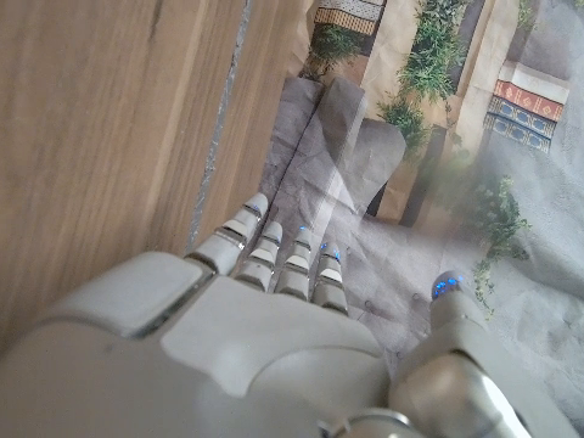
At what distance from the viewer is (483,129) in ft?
1.671

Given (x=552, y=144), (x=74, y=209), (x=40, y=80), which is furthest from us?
(x=552, y=144)

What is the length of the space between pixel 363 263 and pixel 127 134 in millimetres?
447

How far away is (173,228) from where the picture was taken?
235 mm

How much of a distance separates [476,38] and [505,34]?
0.056 metres

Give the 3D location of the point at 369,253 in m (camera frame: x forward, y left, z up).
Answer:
(0.526, -0.155, -0.064)

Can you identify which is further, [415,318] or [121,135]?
[415,318]

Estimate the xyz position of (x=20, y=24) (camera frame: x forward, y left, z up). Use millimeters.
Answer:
(100, 89, 59)

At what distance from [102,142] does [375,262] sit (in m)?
0.475

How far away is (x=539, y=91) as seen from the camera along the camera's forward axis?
1.663 feet

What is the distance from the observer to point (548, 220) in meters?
0.494

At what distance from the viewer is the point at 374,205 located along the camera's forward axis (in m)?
0.541

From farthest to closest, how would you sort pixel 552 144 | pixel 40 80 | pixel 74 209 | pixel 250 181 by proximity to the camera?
1. pixel 552 144
2. pixel 250 181
3. pixel 74 209
4. pixel 40 80

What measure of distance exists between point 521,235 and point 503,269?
78 millimetres

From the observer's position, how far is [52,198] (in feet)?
0.410

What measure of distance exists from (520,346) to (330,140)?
53.8 centimetres

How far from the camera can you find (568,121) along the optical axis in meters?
0.502

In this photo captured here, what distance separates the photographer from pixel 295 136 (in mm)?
549

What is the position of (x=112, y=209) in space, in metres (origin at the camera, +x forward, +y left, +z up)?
(0.162, 0.099, 0.004)

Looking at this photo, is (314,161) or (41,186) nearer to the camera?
(41,186)

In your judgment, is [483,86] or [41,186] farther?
[483,86]

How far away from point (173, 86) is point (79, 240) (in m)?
0.106

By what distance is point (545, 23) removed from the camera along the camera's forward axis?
50.7cm
